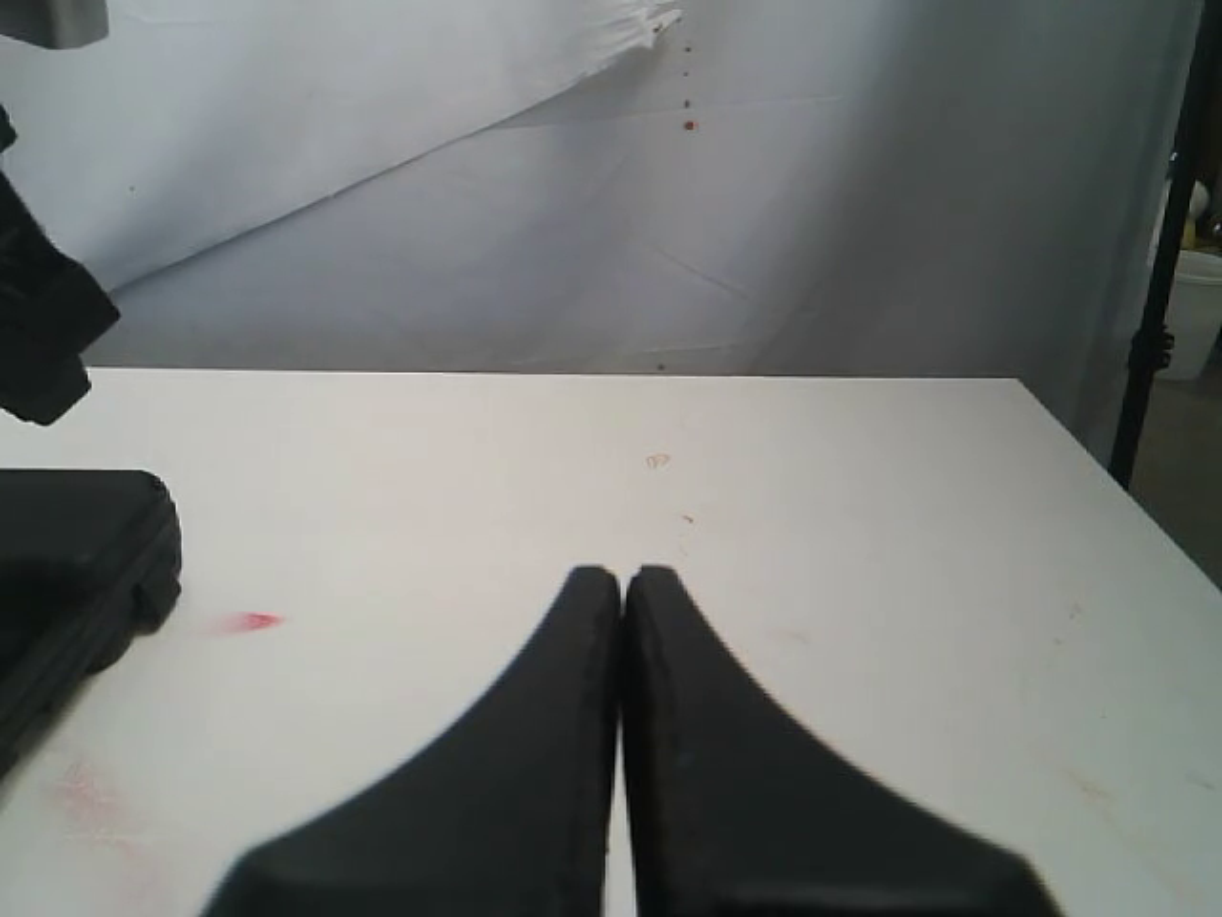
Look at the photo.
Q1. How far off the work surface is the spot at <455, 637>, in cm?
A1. 0.0

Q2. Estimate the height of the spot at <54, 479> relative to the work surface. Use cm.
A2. 5.9

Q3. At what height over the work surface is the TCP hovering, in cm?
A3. 20.5

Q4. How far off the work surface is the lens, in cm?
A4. 28.9

